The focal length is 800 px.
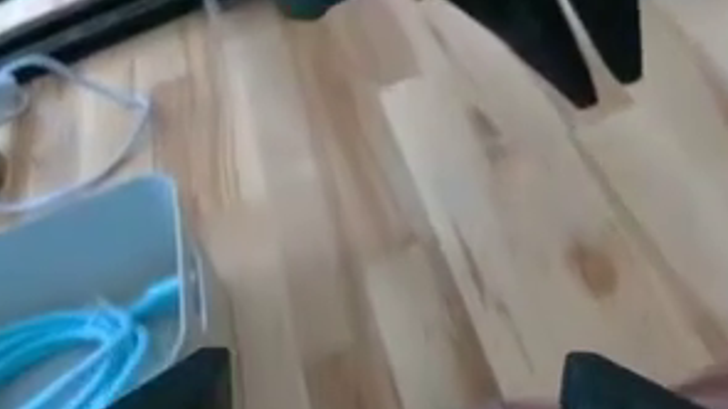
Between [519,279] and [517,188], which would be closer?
[519,279]

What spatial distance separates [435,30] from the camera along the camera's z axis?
0.598 m

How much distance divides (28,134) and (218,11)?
7.76 inches

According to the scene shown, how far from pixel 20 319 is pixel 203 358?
1.369 feet

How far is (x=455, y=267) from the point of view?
43.7 centimetres

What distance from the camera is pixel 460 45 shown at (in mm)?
577

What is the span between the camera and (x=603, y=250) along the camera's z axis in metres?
0.416

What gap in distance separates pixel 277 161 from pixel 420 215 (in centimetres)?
12.4

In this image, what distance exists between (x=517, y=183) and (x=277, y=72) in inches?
9.35

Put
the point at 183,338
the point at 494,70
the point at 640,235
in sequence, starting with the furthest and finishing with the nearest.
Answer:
the point at 494,70 > the point at 640,235 > the point at 183,338

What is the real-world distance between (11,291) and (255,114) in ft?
0.717

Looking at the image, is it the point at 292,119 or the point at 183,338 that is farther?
the point at 292,119

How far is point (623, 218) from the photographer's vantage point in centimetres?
42.6

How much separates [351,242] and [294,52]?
22.0cm

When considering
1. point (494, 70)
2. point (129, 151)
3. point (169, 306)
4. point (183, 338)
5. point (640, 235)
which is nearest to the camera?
point (183, 338)

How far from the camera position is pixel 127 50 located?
72.5cm

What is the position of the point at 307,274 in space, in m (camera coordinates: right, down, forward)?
(-0.034, 0.041, 0.466)

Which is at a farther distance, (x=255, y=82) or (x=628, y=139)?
(x=255, y=82)

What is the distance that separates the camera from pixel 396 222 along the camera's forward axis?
0.473 meters

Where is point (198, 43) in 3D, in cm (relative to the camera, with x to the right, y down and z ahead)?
(-14.2, -13.8, 69.2)

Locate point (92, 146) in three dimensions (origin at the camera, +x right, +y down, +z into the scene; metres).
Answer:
(-0.216, -0.046, 0.630)

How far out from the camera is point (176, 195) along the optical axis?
41.2 centimetres

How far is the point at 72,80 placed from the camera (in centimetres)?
71.5
